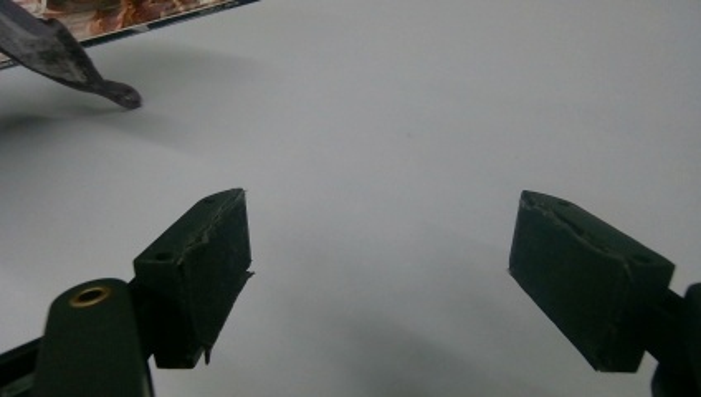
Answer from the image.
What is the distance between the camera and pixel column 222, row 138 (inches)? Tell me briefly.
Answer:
It's 8.5 inches away.
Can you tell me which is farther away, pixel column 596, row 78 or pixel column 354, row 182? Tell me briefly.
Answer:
Pixel column 596, row 78, by depth.
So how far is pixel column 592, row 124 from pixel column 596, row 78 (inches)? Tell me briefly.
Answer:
My estimate is 1.9 inches.
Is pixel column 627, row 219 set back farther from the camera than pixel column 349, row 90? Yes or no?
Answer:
no
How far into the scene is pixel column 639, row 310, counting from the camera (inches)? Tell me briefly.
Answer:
Somewhere near 2.5 inches.
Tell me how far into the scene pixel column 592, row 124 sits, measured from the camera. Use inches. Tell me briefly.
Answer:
Roughly 7.8 inches.
